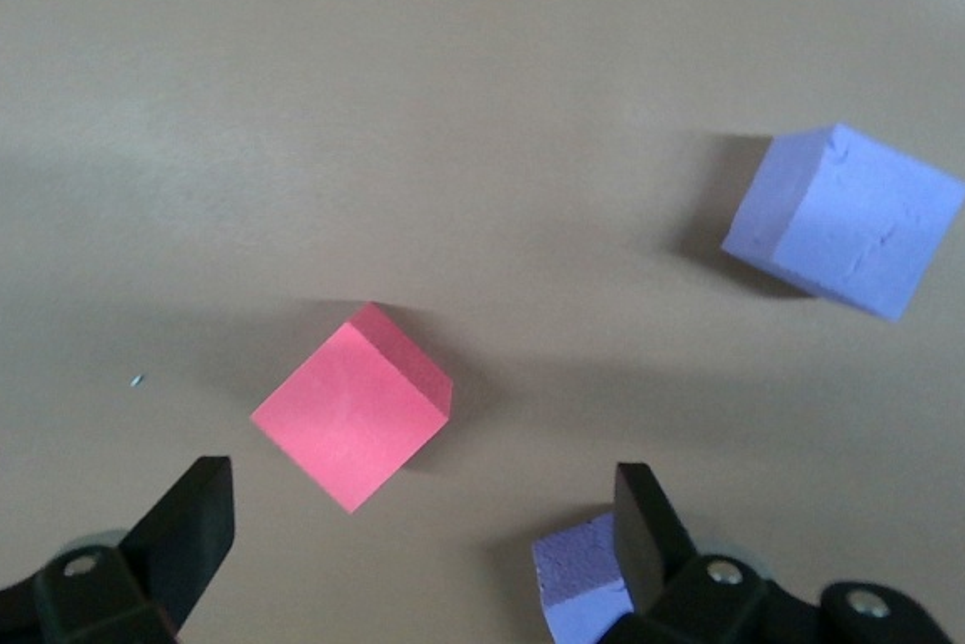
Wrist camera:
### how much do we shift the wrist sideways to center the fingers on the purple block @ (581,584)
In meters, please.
right: 0.06 meters

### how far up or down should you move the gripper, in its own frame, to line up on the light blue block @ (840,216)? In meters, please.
up: 0.07 meters

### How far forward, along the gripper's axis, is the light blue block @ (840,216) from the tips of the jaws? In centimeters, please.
around 10 centimeters

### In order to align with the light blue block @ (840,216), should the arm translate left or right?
right

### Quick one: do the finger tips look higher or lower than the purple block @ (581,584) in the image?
higher

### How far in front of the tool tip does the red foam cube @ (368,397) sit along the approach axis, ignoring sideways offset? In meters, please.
around 0.11 meters

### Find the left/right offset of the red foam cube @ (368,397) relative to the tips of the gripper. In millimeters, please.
left: 30 millimeters

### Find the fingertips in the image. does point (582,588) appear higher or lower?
lower

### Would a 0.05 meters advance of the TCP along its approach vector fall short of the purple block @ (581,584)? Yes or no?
yes

